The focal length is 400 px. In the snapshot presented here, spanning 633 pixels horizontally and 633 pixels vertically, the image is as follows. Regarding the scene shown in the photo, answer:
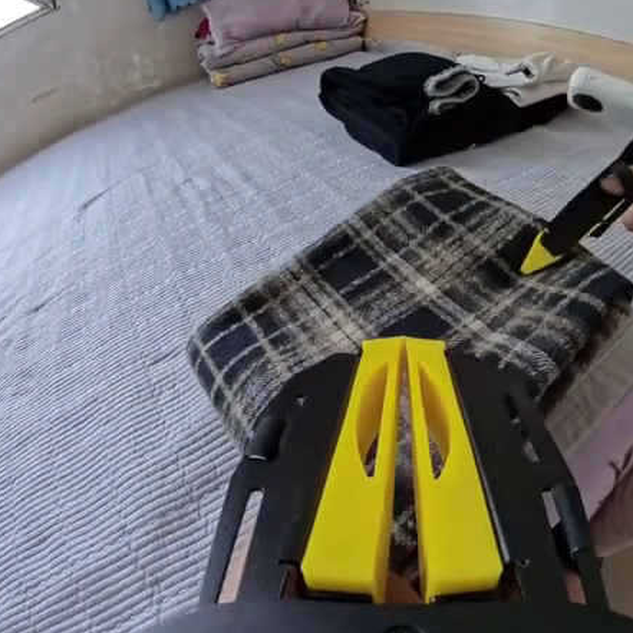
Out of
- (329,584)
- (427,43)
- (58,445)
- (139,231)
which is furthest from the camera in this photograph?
(427,43)

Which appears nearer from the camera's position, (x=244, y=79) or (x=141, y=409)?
(x=141, y=409)

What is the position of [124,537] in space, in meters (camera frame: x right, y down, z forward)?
(-0.201, 0.211, 0.351)

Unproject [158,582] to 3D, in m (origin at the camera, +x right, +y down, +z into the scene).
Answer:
(-0.158, 0.237, 0.318)

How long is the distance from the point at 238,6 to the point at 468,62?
1.28 meters

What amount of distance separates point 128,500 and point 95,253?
0.59 metres

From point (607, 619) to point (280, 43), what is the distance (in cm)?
204.2

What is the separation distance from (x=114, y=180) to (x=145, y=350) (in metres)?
0.80

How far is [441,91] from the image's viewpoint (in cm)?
73.4

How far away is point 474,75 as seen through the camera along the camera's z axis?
73.9 centimetres

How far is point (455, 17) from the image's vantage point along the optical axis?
3.993ft

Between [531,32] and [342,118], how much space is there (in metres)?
0.74

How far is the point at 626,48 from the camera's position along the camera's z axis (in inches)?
29.21

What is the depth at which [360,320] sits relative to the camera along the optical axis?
1.235ft

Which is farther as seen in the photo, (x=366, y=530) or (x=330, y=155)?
(x=330, y=155)

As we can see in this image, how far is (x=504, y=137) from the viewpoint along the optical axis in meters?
0.82

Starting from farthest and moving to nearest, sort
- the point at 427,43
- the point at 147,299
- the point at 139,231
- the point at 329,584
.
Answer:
1. the point at 427,43
2. the point at 139,231
3. the point at 147,299
4. the point at 329,584

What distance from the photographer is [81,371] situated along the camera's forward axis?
1.794ft

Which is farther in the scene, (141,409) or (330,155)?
(330,155)

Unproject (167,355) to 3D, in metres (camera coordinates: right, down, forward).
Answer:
(-0.199, 0.049, 0.525)

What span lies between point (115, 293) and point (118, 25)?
1.89 metres

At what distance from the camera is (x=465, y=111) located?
76.1cm

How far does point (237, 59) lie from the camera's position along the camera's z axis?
1.61 meters
